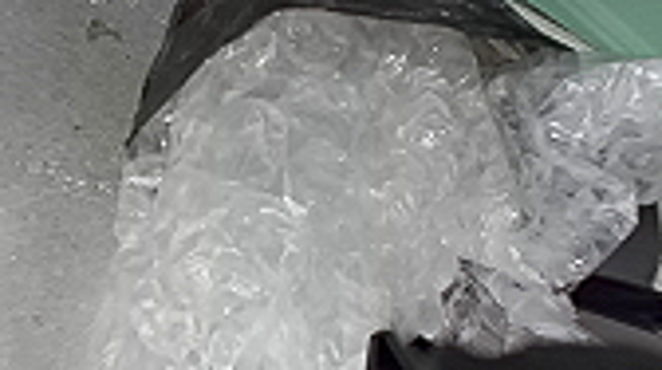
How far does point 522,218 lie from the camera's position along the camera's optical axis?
18.6 cm

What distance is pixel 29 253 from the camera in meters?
0.41

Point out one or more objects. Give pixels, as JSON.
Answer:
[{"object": "trash bag", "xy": [293, 198]}]

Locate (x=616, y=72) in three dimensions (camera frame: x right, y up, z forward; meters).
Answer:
(0.133, 0.052, 0.165)

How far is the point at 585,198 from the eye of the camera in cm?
17.6

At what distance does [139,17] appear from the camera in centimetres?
42.4

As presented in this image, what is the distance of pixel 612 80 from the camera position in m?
0.17

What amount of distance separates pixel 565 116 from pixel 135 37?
1.477 ft

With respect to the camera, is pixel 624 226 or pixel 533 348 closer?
pixel 533 348

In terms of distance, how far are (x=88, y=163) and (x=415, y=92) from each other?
0.42 m

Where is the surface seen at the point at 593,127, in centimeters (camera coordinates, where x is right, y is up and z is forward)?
(12.7, 2.8, 17.3)

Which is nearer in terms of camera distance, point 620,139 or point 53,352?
point 620,139

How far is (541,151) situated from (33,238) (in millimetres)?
500

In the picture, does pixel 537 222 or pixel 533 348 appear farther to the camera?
pixel 537 222

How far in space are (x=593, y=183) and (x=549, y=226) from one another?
0.093 feet

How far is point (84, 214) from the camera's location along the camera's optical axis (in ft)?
1.39

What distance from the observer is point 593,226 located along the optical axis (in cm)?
17.5

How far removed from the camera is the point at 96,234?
0.43m
